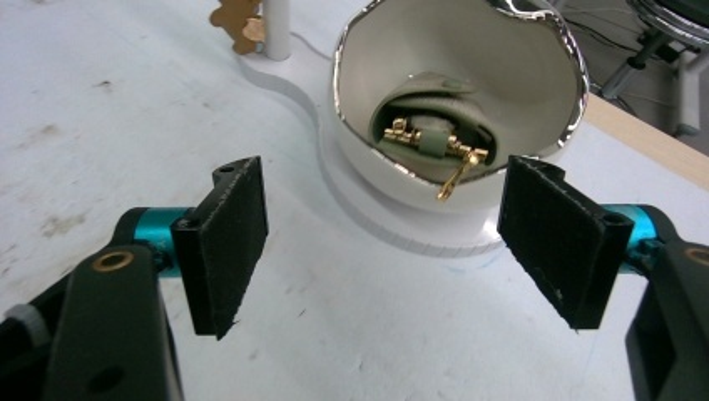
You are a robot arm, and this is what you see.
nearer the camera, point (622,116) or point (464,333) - point (464,333)
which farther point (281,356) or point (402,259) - point (402,259)
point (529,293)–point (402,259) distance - 8.3 cm
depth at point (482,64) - 23.6 cm
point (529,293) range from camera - 22.6 cm
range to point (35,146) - 22.9 cm
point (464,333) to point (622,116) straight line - 30.3 cm
